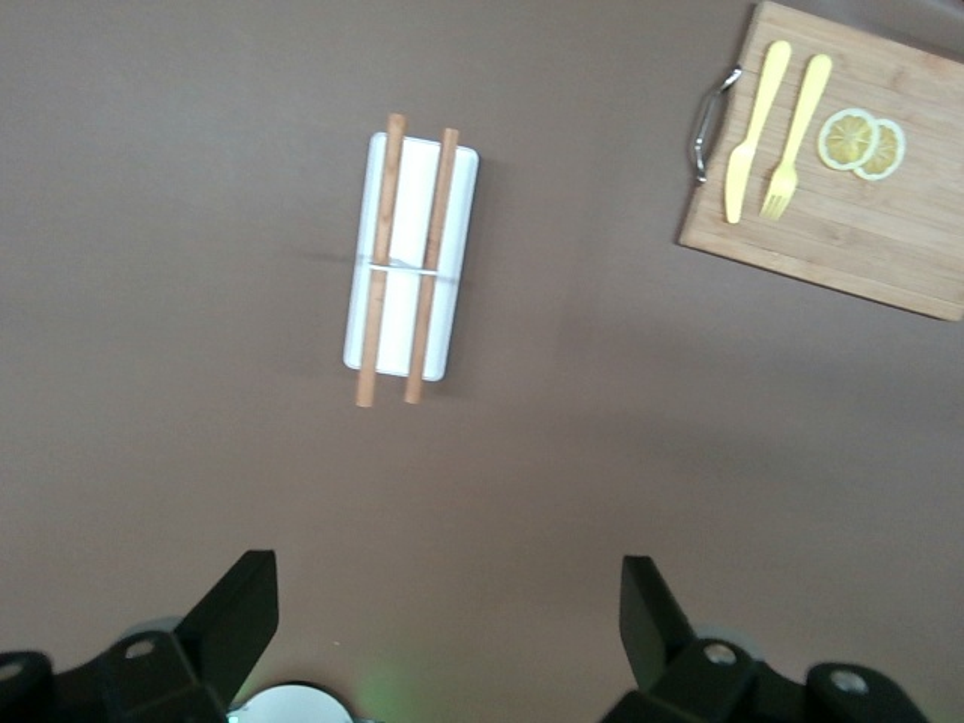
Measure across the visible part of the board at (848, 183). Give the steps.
Real span ≈ 24.2 cm
Edge pixels: (819, 283), (890, 41)
Span in pixels = √((890 - 819)² + (283 - 41)²) = 252 px
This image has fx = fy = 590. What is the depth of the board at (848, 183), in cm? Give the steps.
Distance = focal length × real span / span in pixels = 590 × 24.2 / 252 = 56.7 cm
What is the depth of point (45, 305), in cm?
59.3
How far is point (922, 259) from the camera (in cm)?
62.4
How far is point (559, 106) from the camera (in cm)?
57.8
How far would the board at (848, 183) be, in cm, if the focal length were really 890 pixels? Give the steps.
Distance = focal length × real span / span in pixels = 890 × 24.2 / 252 = 85.5 cm
